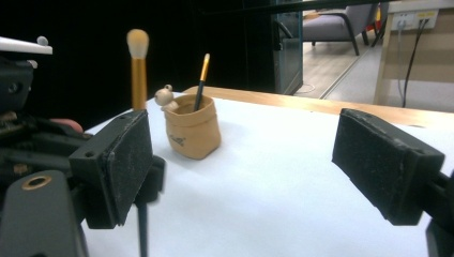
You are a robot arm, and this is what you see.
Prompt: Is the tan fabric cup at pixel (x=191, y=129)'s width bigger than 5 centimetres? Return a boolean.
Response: True

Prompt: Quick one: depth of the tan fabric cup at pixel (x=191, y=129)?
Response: Around 32.0 centimetres.

